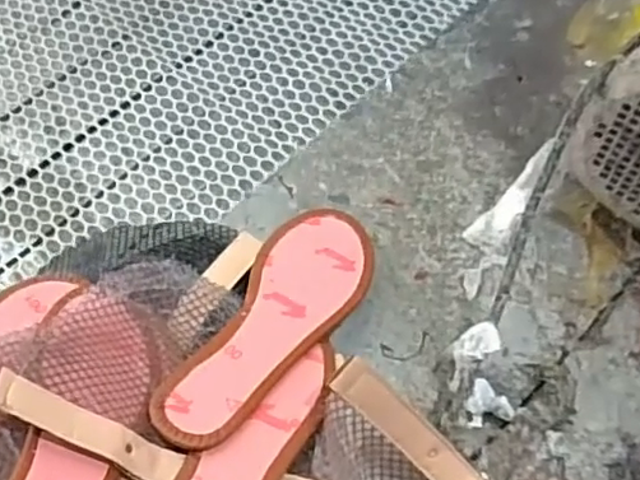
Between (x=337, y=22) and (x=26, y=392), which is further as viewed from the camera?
(x=337, y=22)

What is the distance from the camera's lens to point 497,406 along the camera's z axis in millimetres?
500

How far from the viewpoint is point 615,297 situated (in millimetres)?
565

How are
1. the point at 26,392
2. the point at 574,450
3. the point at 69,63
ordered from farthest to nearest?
the point at 69,63, the point at 574,450, the point at 26,392

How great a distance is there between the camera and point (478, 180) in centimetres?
61.7

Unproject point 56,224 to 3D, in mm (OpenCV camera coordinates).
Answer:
(-229, -13, 592)

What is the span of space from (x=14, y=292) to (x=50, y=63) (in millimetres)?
305

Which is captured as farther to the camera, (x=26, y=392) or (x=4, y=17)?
(x=4, y=17)

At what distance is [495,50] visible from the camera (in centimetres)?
69.1

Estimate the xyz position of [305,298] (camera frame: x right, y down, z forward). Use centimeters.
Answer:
(-1.4, 4.1, 51.0)

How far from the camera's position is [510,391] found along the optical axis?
525 millimetres

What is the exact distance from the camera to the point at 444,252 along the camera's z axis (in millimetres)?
574

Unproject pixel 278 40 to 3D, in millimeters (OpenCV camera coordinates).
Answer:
(-46, -199, 725)

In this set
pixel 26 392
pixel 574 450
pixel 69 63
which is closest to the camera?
pixel 26 392

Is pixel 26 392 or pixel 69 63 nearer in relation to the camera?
pixel 26 392

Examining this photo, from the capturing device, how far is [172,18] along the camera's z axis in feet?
2.379

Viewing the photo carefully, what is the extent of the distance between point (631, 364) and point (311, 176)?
262 millimetres

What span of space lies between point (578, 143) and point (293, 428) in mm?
289

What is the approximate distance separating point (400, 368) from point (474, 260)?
0.105 metres

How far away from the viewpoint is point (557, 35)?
708 millimetres

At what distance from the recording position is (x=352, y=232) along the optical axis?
1.825 ft

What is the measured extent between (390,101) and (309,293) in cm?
21.7

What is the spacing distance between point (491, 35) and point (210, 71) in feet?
0.849
